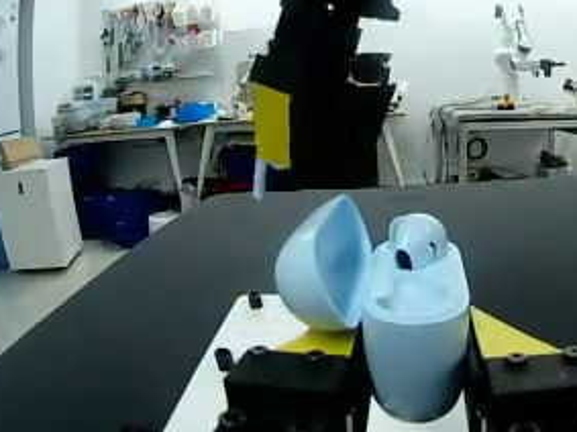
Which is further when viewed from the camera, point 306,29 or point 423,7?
point 423,7

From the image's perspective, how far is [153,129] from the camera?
2.704 meters

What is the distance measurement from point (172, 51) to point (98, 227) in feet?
4.682

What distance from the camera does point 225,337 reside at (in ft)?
0.979

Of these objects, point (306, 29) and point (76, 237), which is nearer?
point (306, 29)

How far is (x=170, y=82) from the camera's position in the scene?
3223mm

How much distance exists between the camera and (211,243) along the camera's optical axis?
512 millimetres

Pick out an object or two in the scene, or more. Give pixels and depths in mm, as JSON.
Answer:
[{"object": "light-blue case", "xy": [414, 333], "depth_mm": 81}]

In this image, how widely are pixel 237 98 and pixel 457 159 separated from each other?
1661 mm

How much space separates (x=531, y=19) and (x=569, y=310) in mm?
2996

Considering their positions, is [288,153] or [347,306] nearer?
[347,306]

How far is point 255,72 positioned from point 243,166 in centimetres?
252.7

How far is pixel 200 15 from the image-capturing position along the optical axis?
3.033 m

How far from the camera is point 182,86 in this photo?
3.206 meters

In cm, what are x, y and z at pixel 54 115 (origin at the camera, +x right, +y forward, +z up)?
(-201.4, 314.7, 70.8)

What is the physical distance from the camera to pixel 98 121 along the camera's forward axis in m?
3.040

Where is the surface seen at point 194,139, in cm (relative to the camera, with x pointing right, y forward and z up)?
(-70.4, 308.7, 52.8)

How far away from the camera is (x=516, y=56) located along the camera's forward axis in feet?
7.231
